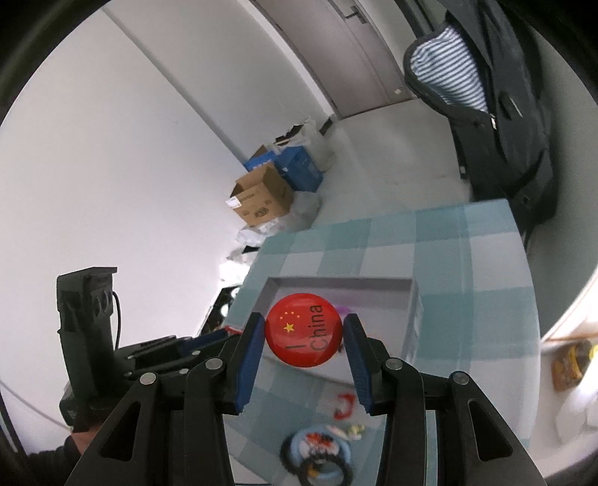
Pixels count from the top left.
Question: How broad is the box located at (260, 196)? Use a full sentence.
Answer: The box located at (260, 196) is approximately 29.3 centimetres in width.

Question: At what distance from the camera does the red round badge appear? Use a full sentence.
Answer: Along the camera's viewing axis, the red round badge is 11.2 centimetres out.

